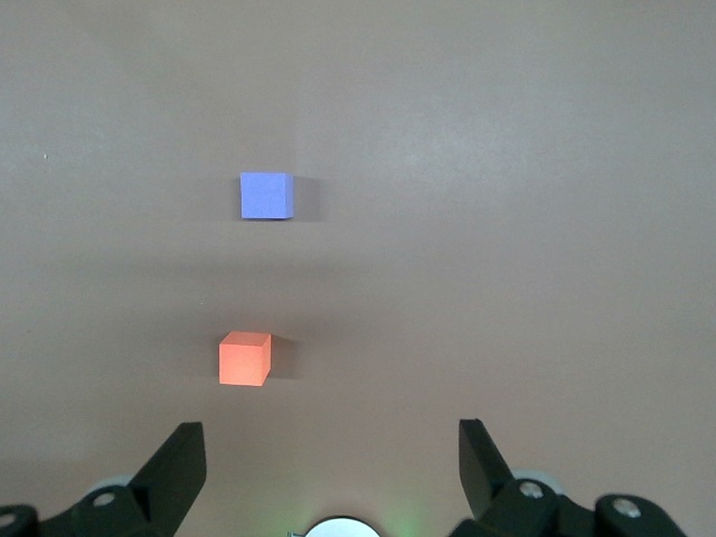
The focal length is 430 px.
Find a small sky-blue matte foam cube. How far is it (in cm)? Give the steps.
Pixel: (266, 192)
Opposite edges: (267, 172), (267, 218)
Span in the image = 218 − 172 = 46 px
Actual span ≈ 6.0 cm
Depth = focal length × actual span / span in the image = 430 × 6.0 / 46 = 56.1 cm
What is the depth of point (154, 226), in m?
0.650
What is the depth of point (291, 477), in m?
0.716
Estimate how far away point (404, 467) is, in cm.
70.6
